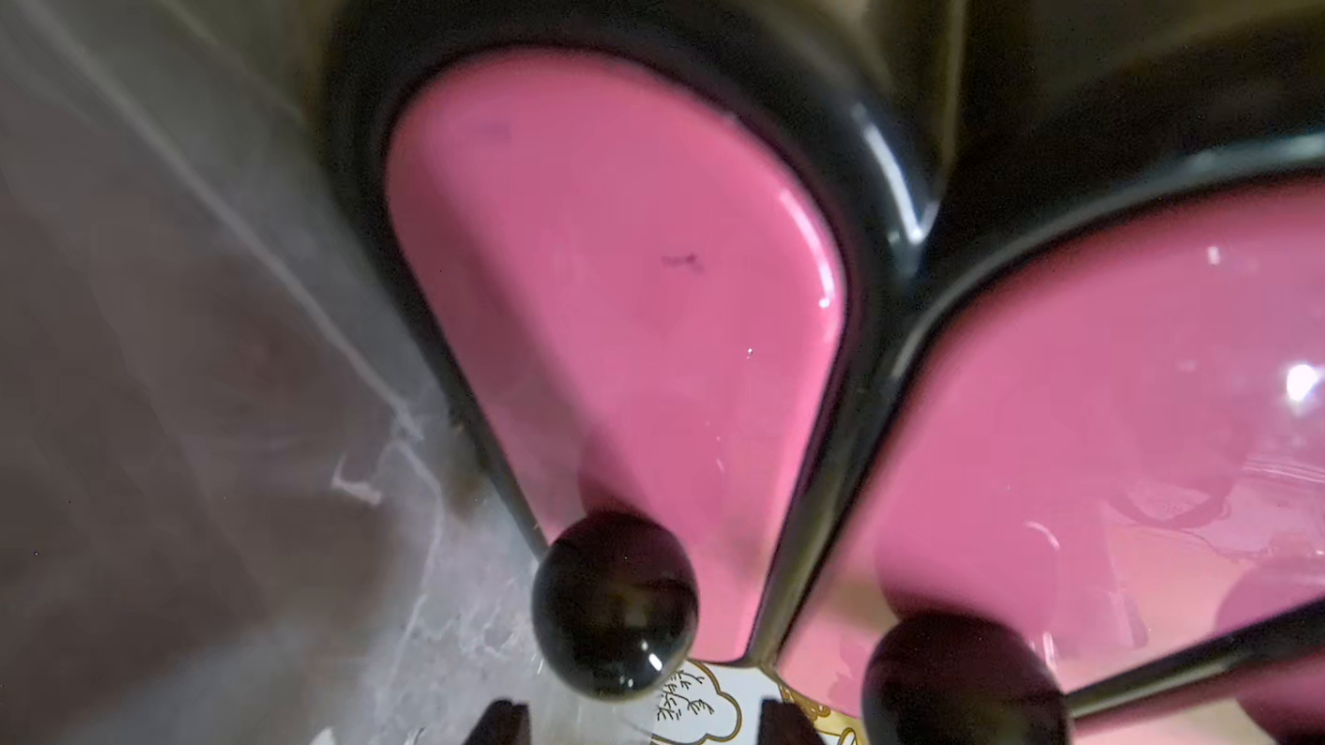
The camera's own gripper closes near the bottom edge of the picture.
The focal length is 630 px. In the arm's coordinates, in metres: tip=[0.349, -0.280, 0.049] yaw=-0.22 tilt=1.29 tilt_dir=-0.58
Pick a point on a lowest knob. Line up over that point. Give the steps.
Lowest knob: pixel (612, 603)
Spot straight below the gripper: (388, 649)
Offset right in the image ≈ 0.015 m
Offset up in the image ≈ 0.004 m
Image right, in the arm's axes = (cos(yaw), sin(yaw)) = (cos(-0.22), sin(-0.22)) = (0.976, -0.218)
Image up, in the arm's axes = (-sin(yaw), cos(yaw)) = (0.218, 0.976)
Move = offset right * image right + offset up * image up = 0.015 * (0.976, -0.218) + 0.004 * (0.218, 0.976) = (0.016, 0.001) m
Goal = tip + move = (0.349, -0.280) + (0.016, 0.001) = (0.365, -0.279) m
Length of the move = sqrt(0.016^2 + 0.001^2) = 0.016 m
Lined up to begin with (within 0.02 m)? 0.016 < 0.02, so yes
